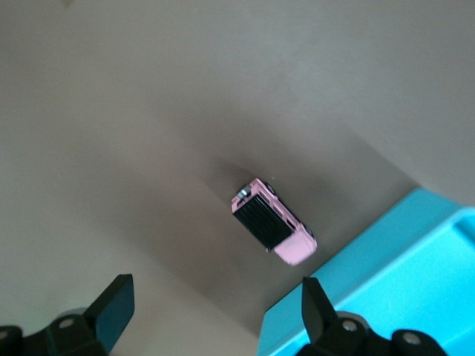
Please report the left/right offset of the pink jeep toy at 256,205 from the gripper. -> Approximately 3.3 centimeters to the right.
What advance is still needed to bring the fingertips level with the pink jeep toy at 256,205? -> 18.1 centimeters in the pointing direction.
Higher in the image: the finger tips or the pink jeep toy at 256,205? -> In the image, the pink jeep toy at 256,205 appears higher than the finger tips.
